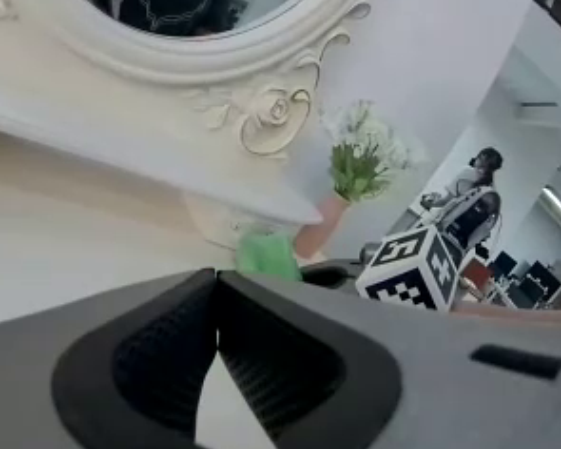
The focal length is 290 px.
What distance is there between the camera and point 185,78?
0.987 ft

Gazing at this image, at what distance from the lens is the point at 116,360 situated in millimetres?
60

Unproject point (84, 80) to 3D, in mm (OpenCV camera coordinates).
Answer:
(-217, -151, 241)

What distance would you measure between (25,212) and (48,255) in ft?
0.18

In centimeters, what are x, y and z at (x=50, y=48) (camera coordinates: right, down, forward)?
(-23.8, -17.2, 19.6)

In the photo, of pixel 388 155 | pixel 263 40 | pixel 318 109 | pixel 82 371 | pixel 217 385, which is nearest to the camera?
pixel 82 371

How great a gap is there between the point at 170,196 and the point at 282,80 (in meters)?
0.24

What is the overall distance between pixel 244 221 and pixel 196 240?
68 millimetres

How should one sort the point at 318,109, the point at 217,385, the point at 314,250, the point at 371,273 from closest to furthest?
the point at 217,385, the point at 371,273, the point at 318,109, the point at 314,250

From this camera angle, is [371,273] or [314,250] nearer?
[371,273]

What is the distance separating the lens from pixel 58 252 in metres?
0.22

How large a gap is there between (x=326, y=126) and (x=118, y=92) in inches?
11.81

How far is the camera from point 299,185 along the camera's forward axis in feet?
1.75

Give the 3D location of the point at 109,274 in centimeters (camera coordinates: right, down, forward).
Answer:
(-15.4, 5.5, 24.5)

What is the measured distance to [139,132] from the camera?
32.4 cm

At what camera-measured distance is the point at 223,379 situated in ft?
0.83

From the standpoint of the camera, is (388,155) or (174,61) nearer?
(174,61)

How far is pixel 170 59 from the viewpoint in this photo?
10.66 inches

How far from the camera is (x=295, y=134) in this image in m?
0.48

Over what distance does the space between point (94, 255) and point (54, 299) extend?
65 mm

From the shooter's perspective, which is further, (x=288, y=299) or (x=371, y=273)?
(x=371, y=273)

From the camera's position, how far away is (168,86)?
0.30 meters

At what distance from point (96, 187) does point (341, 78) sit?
41.8cm
